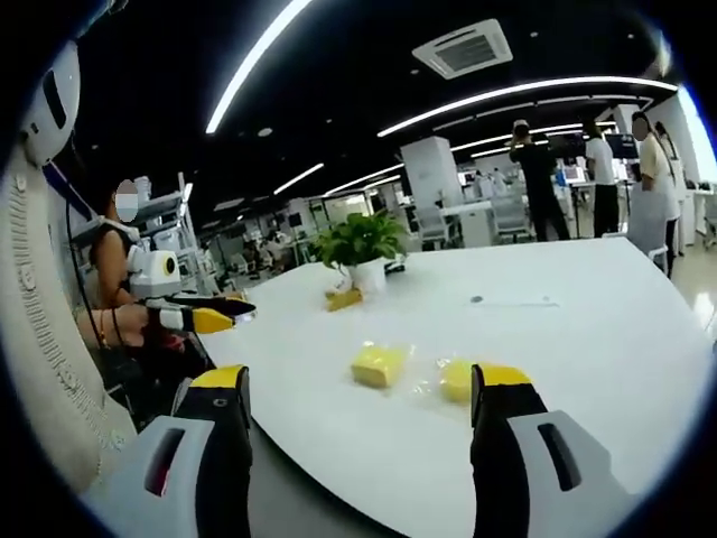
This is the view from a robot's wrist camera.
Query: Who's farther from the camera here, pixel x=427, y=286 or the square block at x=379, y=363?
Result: Checking pixel x=427, y=286 against the square block at x=379, y=363, the farther from the camera turns out to be pixel x=427, y=286.
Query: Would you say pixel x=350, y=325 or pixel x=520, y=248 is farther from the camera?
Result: Between pixel x=350, y=325 and pixel x=520, y=248, the object deeper in the scene is pixel x=520, y=248.
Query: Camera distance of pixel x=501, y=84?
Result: Pixel x=501, y=84 appears at a camera distance of 2454 mm.
